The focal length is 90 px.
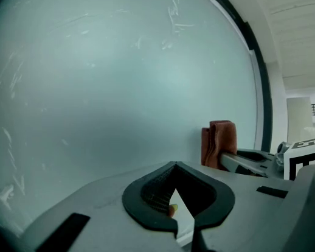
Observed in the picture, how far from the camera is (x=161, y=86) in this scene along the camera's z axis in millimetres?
140

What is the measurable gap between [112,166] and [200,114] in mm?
184

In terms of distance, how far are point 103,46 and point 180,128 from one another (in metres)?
0.180

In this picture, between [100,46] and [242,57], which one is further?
[242,57]

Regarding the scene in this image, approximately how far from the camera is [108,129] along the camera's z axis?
0.116 m

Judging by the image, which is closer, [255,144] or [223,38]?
[223,38]

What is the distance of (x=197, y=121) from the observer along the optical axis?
7.00 inches

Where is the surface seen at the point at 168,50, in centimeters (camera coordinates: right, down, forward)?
(1.7, -13.9, 13.8)

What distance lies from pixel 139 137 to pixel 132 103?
48 mm

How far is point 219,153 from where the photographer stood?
0.160m

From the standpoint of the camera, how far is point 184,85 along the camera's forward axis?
157 mm

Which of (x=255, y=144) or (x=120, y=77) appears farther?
(x=255, y=144)

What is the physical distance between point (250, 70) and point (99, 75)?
35.52 inches

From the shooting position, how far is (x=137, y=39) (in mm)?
114

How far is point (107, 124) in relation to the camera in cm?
11.5

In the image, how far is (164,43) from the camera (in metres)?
0.133

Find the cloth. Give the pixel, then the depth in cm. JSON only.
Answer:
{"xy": [219, 141], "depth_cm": 15.5}

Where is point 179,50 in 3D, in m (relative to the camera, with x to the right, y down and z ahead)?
(0.040, -0.152, 0.146)
